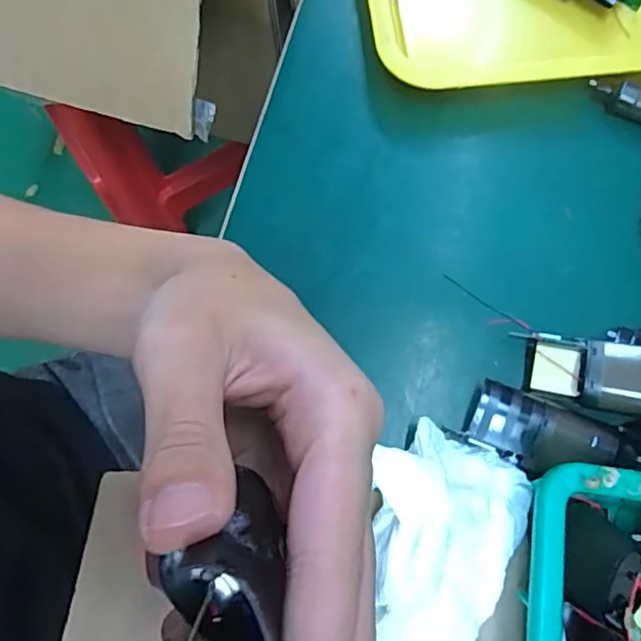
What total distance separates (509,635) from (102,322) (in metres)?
0.25

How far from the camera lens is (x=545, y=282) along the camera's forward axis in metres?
0.35

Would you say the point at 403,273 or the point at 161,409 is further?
the point at 403,273

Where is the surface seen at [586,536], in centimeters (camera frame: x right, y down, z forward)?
(12.7, 10.1, 28.1)

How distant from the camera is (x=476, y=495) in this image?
30.2 cm

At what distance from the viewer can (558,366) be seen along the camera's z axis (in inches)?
12.88

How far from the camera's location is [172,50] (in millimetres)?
352

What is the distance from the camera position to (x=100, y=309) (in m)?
0.24

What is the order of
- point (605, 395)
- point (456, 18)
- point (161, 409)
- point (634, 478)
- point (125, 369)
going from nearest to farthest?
point (161, 409) → point (634, 478) → point (605, 395) → point (456, 18) → point (125, 369)

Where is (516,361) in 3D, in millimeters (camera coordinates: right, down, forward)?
(113, 23, 334)

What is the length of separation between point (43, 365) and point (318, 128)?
0.984ft

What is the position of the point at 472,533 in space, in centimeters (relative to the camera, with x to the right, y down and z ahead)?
(7.6, 10.4, 29.9)

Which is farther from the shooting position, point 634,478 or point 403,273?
point 403,273

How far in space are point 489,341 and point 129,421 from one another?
281mm

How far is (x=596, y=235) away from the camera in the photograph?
0.36m

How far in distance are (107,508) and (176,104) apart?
0.760ft

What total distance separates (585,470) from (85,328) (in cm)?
22.2

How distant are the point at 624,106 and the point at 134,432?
0.42 meters

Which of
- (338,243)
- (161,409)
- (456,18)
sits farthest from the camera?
(456,18)

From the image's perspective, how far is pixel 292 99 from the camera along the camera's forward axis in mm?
389

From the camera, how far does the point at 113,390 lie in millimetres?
480

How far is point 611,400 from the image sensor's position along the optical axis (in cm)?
30.2
